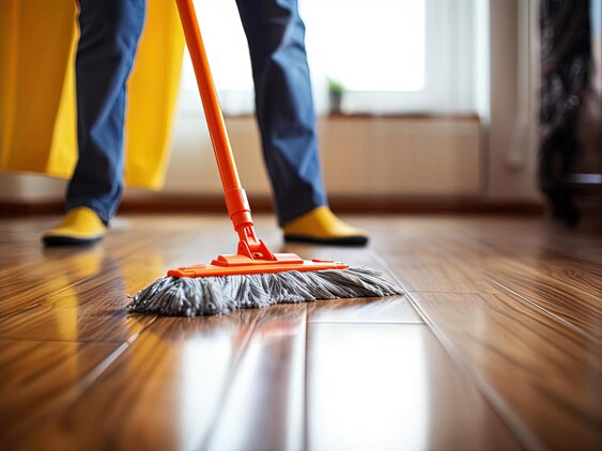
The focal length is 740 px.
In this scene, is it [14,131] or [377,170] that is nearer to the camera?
[14,131]

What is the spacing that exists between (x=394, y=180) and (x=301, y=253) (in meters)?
1.99

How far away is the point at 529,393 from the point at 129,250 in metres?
1.13

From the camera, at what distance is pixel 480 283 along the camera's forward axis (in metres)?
0.97

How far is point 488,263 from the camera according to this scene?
1.23m

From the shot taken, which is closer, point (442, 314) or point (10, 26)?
point (442, 314)

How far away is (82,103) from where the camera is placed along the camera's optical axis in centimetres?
161

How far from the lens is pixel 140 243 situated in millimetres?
1676

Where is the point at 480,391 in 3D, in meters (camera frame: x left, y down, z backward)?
(-0.11, 0.10, -0.46)

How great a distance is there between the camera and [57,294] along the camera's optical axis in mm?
871

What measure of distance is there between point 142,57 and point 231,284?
1548 millimetres

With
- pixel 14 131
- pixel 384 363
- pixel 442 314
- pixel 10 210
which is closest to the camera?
pixel 384 363

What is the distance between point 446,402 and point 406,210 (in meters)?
2.88

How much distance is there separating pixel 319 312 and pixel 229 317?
9 centimetres

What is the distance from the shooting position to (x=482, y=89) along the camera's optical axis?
330 centimetres

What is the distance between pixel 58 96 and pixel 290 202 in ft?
2.71

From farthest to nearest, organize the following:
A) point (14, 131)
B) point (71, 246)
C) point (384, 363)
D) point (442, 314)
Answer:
point (14, 131), point (71, 246), point (442, 314), point (384, 363)

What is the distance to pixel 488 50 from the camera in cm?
323

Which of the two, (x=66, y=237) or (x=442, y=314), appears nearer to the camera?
(x=442, y=314)

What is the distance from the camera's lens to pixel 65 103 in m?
2.05

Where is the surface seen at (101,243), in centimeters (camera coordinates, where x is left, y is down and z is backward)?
(45, 4, -166)

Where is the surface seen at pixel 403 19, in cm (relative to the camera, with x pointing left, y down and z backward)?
(-44, -89, -317)

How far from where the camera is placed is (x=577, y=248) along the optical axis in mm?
1517
